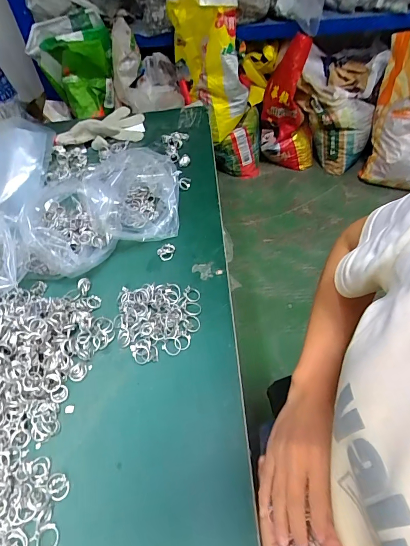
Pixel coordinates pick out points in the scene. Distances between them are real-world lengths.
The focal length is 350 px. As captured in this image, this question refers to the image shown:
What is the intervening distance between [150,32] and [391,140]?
3.833 feet

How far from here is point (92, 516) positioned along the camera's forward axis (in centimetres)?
34.7

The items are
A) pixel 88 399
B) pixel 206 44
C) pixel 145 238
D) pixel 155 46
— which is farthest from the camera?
pixel 155 46

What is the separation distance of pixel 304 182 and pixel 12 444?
65.06 inches

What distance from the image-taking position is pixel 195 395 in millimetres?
418

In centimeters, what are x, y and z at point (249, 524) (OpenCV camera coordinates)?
(4.4, 24.8, 34.1)

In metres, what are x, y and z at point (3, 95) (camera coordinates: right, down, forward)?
(-1.131, -0.997, 1.941)

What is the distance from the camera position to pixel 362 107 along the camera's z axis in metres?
1.589

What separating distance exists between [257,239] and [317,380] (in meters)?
1.155

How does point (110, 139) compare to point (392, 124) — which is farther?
point (392, 124)

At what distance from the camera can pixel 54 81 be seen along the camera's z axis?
4.984ft

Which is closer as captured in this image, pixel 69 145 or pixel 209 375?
pixel 209 375

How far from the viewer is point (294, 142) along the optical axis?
1.713 meters

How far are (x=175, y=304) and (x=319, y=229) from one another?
121.5 centimetres

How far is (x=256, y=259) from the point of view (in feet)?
4.707

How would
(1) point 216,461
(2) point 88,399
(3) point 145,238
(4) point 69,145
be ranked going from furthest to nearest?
1. (4) point 69,145
2. (3) point 145,238
3. (2) point 88,399
4. (1) point 216,461

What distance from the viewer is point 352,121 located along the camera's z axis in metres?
1.606

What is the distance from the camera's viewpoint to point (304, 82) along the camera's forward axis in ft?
5.741

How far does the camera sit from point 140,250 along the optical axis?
55.7 cm

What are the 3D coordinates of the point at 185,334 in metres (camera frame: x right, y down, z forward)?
(-0.025, 0.081, 0.455)

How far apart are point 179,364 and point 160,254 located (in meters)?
0.182

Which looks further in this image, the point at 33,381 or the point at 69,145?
the point at 69,145

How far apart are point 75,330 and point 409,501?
396 millimetres
